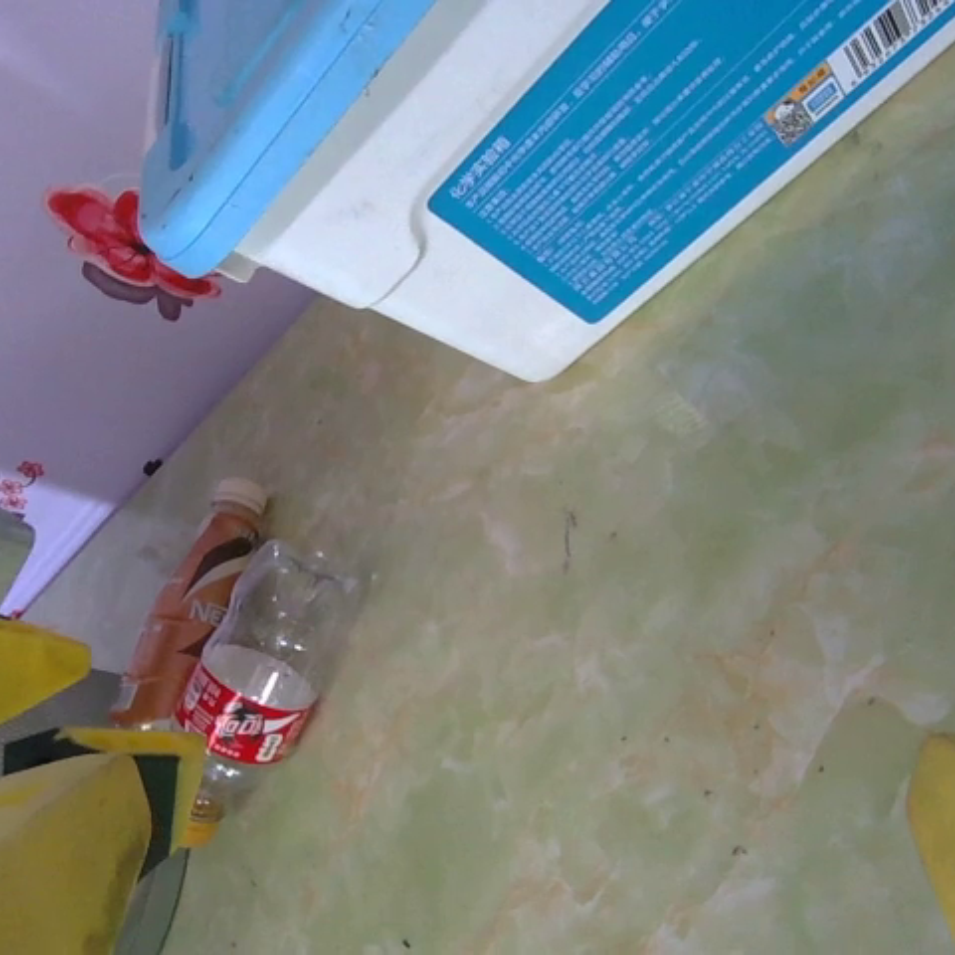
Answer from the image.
- Need to align with the blue sticker at column 675, row 104: what's my horizontal and vertical correction (mm)?
= right: 53; up: 78
- Looking through the gripper camera, what's the vertical distance between the gripper's aim line and the light-blue lid (mm)?
= up: 85
- How far does the camera sit from the red label (mm)? Just the number.
= 370
- left or right to line up w/ the light-blue lid?
= left
- How far forward along the approach axis does the orange-brown bottle sit relative to the gripper's fingertips (mm)? Just the number.
= 309
